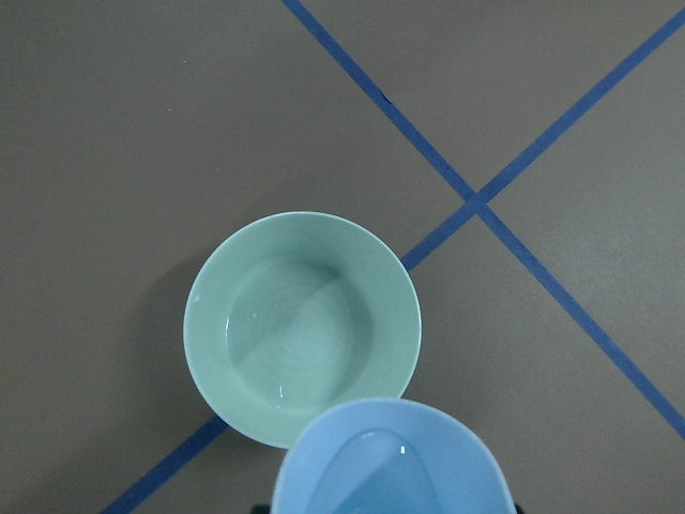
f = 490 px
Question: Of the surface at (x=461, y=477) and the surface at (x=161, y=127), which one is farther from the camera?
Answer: surface at (x=161, y=127)

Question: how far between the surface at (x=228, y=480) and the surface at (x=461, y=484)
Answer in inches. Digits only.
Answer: 5.7

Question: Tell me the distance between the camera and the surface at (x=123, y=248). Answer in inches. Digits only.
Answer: 11.5

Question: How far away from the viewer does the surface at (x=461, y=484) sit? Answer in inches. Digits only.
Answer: 6.9

